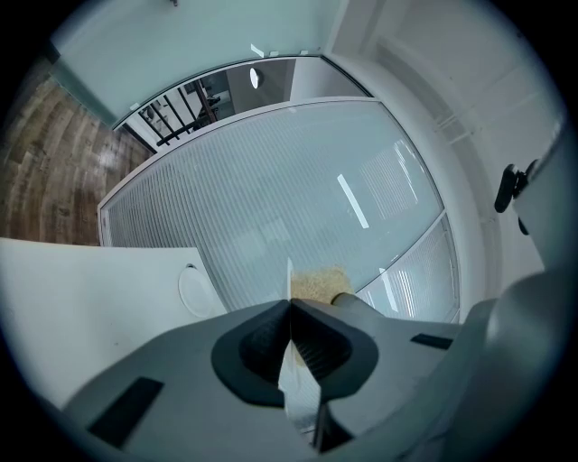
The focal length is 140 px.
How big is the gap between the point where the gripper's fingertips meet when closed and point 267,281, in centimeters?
48.0

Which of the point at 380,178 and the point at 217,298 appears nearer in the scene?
the point at 217,298

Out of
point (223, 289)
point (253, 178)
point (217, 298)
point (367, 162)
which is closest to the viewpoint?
point (217, 298)

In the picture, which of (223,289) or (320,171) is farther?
(320,171)

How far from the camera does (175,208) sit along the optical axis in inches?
20.86

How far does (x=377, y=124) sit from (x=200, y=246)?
1.352m

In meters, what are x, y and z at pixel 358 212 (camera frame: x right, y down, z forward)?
(0.353, -0.080, 0.634)

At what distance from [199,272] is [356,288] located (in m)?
0.677

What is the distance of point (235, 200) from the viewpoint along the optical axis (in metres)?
0.570

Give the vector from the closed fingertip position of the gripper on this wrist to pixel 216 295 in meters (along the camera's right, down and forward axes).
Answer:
(-0.278, 0.202, 0.341)

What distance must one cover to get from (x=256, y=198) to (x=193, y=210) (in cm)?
29.7

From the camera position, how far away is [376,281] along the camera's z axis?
1.993 feet

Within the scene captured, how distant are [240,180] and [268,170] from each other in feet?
0.450

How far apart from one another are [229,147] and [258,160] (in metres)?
0.172

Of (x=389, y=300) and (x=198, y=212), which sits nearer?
(x=198, y=212)

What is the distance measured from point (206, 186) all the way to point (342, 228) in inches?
26.28

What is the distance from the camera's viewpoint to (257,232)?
567 millimetres

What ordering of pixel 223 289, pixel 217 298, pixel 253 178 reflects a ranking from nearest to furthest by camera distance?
pixel 217 298, pixel 223 289, pixel 253 178

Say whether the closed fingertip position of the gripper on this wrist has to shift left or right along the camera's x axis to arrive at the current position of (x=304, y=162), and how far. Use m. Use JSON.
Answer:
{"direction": "right", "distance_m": 0.077}

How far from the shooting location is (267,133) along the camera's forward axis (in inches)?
24.66

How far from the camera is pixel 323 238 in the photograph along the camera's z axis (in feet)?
1.960

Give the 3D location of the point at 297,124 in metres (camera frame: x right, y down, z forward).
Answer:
(0.056, -0.590, 0.655)

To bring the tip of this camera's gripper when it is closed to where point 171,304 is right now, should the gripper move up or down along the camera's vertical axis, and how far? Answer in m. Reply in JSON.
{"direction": "down", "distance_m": 0.120}

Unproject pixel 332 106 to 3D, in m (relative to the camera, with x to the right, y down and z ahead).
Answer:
(0.307, -0.835, 0.712)

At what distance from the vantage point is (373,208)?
649 mm

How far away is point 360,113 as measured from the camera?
74.1cm

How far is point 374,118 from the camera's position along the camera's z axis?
0.756 m
